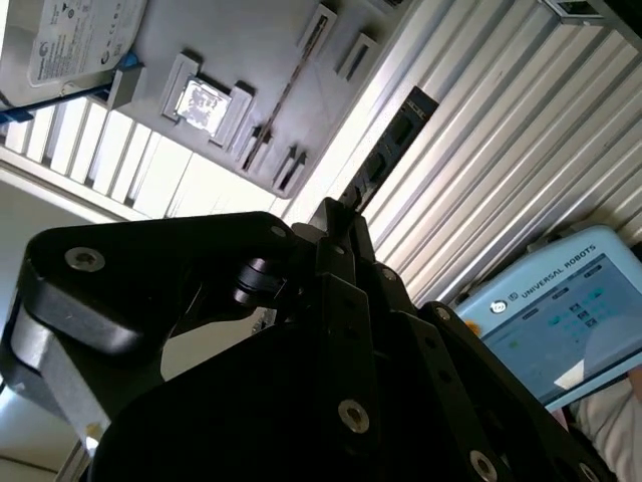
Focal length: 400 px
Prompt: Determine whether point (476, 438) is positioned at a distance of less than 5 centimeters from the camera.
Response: no

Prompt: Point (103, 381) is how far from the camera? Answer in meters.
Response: 0.066 meters

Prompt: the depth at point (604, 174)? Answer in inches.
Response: 14.6 inches

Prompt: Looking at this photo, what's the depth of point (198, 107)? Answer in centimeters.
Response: 32.5 centimeters

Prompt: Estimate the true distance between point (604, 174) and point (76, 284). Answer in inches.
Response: 17.3 inches

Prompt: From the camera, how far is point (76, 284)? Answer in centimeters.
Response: 6.7 centimeters

